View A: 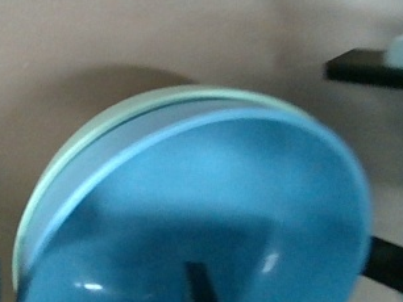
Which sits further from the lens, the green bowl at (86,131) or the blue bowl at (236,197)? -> The blue bowl.
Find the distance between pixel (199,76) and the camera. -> 0.222 m.
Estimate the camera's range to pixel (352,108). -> 0.253 m.
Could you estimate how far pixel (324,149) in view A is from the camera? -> 0.180 m.
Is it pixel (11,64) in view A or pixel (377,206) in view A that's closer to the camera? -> Pixel (11,64) in view A.
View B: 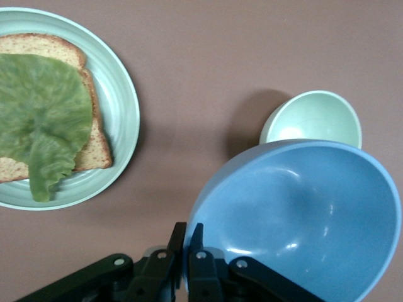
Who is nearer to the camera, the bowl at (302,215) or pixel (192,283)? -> Pixel (192,283).
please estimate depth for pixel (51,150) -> 0.236 m.
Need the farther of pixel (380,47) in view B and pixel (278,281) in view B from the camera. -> Pixel (380,47) in view B.
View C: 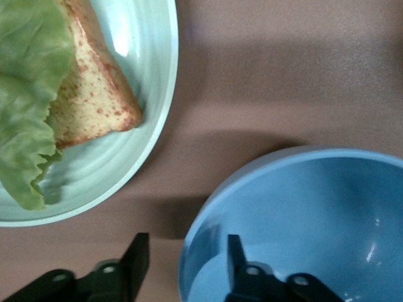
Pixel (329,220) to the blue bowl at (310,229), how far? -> 0.014 m.
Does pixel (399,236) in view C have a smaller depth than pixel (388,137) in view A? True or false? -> True.
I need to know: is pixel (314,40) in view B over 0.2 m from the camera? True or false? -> True.
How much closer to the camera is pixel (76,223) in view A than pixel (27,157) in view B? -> 0.052 m.
